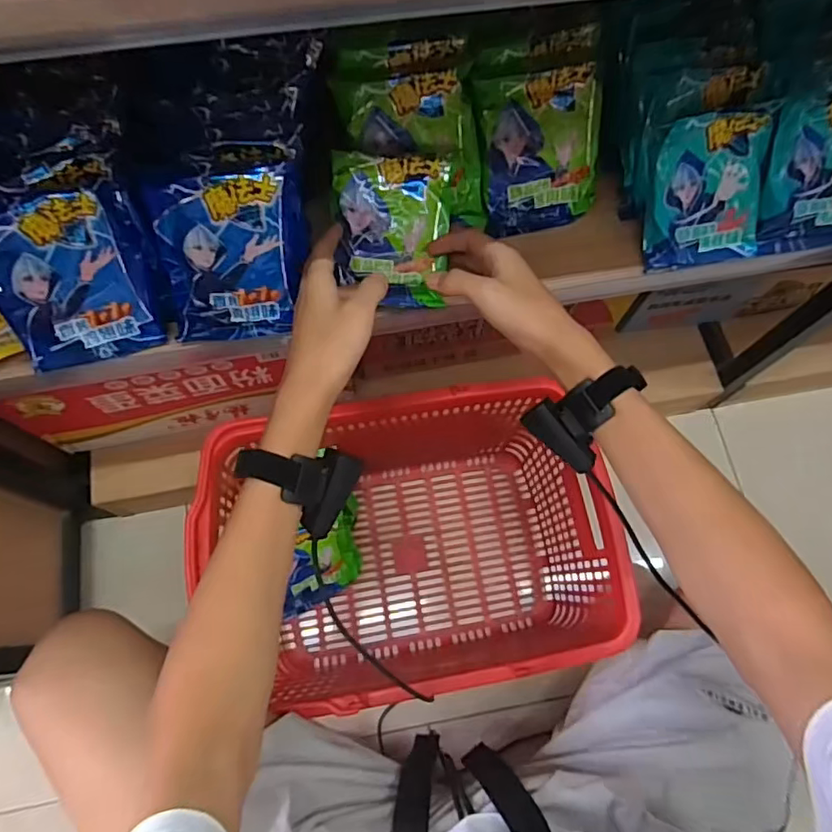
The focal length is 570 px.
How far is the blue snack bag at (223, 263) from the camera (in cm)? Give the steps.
Edge pixels: (223, 173), (223, 340)
True size: about 14.9 cm
Apparent size = 340 - 173 = 167 px
Distance from the camera = focal length * true size / apparent size = 570 * 14.9 / 167 = 50.9 cm
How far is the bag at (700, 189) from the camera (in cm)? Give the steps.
Edge pixels: (715, 113), (694, 267)
True size: about 15.3 cm
Apparent size = sqrt((715 - 694)^2 + (267 - 113)^2) = 155 px
Distance from the camera = focal length * true size / apparent size = 570 * 15.3 / 155 = 56.3 cm
